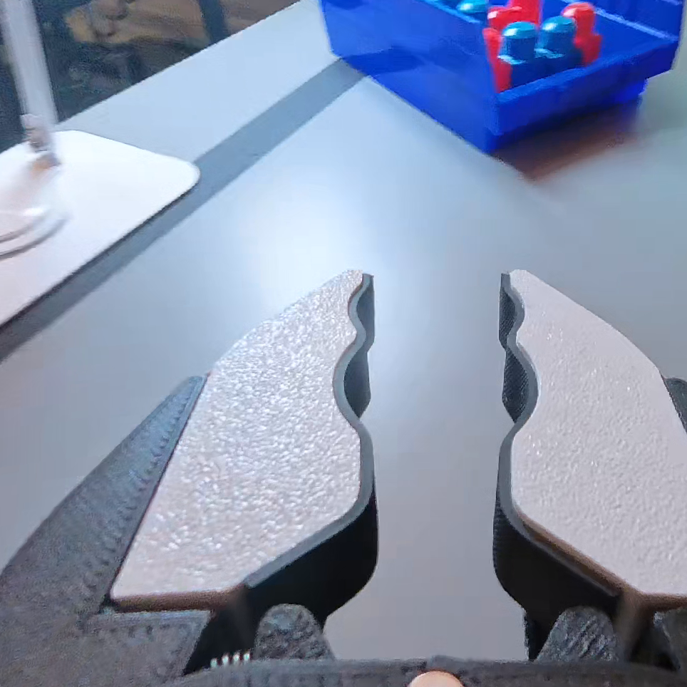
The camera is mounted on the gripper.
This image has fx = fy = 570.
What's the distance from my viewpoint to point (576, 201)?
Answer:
I'd say 38.6 centimeters.
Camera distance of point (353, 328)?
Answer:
10.6 centimeters, roughly.
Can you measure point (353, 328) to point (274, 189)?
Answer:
Estimated: 35.1 centimeters.
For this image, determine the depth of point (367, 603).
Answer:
Looks like 23.2 centimeters.
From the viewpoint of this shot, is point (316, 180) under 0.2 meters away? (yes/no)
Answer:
no
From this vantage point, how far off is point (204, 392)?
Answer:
Approximately 9.6 centimeters.
